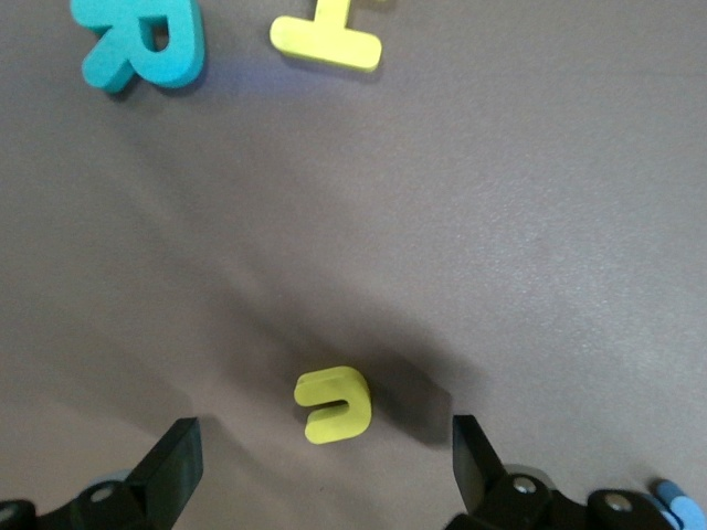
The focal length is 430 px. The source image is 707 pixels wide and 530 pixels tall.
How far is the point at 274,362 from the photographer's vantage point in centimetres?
14.7

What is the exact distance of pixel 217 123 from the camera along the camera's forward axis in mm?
132

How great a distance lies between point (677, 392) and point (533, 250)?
76 millimetres

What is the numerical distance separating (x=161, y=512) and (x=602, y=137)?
0.563 ft

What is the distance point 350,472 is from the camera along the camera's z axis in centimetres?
15.6

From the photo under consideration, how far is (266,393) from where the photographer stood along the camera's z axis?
150 mm

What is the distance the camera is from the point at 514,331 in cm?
14.5

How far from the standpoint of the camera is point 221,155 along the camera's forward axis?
134mm

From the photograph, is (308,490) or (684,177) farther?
(308,490)

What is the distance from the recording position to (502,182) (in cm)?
13.5

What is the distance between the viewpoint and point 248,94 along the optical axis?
0.13 metres

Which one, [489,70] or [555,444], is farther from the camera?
[555,444]

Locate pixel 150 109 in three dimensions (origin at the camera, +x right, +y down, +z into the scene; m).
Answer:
(-0.063, -0.049, 0.131)

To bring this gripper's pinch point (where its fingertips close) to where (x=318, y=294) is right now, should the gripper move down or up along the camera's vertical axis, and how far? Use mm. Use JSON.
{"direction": "up", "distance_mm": 51}

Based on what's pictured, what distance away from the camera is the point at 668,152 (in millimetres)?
134

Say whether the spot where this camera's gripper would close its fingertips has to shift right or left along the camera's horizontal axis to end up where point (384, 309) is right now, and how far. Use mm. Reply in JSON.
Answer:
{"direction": "right", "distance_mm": 21}

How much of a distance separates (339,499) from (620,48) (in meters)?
0.18

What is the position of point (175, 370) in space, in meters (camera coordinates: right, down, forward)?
(-0.063, 0.036, 0.148)

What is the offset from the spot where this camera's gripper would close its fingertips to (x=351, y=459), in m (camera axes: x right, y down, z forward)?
(0.009, 0.011, -0.009)

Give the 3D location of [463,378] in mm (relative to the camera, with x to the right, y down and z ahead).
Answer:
(37, 39, 149)

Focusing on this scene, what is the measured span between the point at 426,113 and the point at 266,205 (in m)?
0.06

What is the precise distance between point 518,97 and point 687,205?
6.6 cm

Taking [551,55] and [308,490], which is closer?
[551,55]

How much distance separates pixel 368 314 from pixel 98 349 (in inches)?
3.70

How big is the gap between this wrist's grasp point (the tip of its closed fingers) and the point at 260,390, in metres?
0.03
